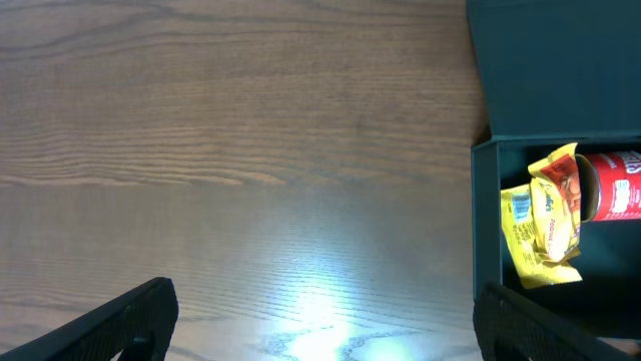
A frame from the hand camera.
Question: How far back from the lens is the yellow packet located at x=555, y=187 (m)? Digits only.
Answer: 0.301

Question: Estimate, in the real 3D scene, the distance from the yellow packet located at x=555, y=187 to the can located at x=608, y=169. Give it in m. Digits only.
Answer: 0.045

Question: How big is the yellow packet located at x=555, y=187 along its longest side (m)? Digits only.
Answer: 0.109

